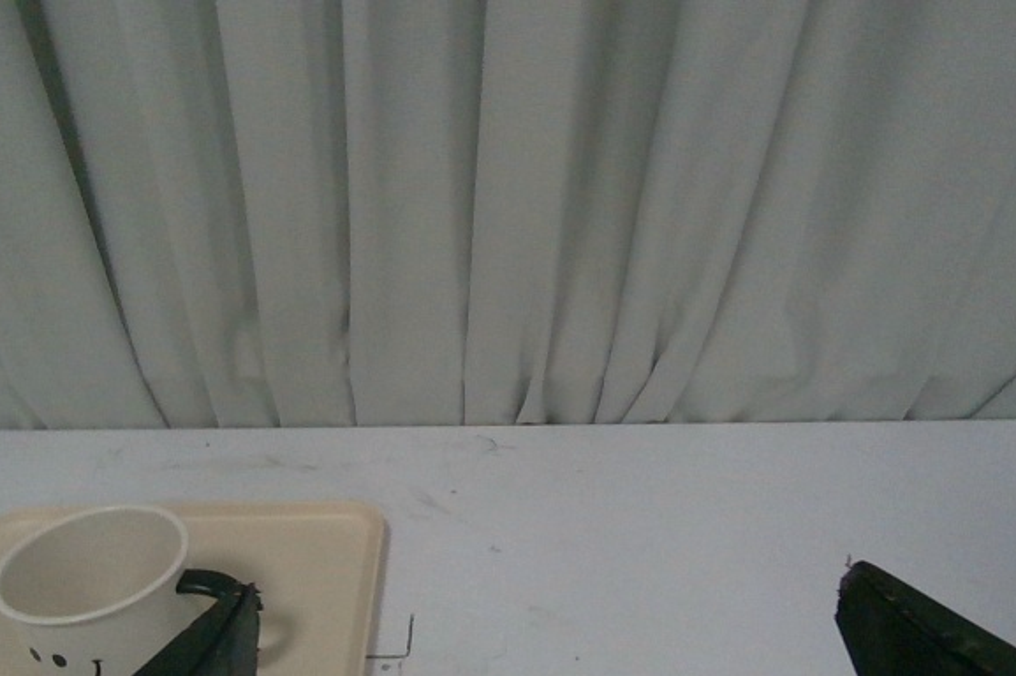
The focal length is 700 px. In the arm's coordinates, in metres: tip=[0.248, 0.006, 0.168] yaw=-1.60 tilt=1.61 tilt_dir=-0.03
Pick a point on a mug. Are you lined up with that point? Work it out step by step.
Mug: pixel (85, 588)
Going straight down, the gripper lands: below the picture
Gap right in the picture: about -0.231 m
Gap up in the picture: about 0.237 m
Picture right, in the arm's axes = (cos(yaw), sin(yaw)) = (cos(-1.60), sin(-1.60)) = (-0.029, -1.000)
Picture up, in the arm's axes = (-sin(yaw), cos(yaw)) = (1.000, -0.029)
Move = gap right * picture right + gap up * picture up = -0.231 * (-0.029, -1.000) + 0.237 * (1.000, -0.029) = (0.244, 0.224) m
Target = tip + move = (0.248, 0.006) + (0.244, 0.224) = (0.492, 0.230) m
Distance to move = sqrt(0.244^2 + 0.224^2) = 0.331 m
Lined up (within 0.02 m)? 0.331 >= 0.02, so no
